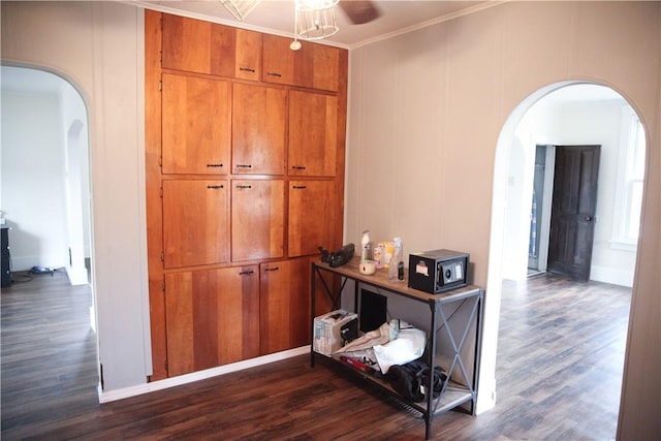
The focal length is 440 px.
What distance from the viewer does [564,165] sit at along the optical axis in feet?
22.5

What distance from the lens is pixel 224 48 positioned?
3.21 meters

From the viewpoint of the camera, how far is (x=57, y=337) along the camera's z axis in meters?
4.16

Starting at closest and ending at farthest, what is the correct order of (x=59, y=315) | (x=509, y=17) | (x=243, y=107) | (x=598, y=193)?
(x=509, y=17) → (x=243, y=107) → (x=59, y=315) → (x=598, y=193)

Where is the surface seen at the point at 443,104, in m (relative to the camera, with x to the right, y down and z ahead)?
(0.79, -0.81, 3.08)

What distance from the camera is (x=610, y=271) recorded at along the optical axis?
648cm

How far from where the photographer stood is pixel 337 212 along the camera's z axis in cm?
393

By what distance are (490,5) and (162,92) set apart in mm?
2207

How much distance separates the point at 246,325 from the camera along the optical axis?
3535 millimetres

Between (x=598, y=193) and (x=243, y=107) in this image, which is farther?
(x=598, y=193)

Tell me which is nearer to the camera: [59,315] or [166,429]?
[166,429]

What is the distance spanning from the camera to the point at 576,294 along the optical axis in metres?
5.88

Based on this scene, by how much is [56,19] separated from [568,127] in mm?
6905

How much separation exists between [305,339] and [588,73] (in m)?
2.86

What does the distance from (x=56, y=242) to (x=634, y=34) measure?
7660mm

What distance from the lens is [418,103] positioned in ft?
10.7

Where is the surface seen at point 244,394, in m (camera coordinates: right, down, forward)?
(-0.62, 1.24, 3.16)

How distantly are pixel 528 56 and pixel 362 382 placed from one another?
2483mm

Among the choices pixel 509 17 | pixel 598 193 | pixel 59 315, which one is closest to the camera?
pixel 509 17

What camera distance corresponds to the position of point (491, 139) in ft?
9.12

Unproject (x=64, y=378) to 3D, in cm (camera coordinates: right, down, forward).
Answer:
(-202, 120, 336)

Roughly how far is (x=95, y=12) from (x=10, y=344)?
3.04 m

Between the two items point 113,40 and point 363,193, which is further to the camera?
point 363,193
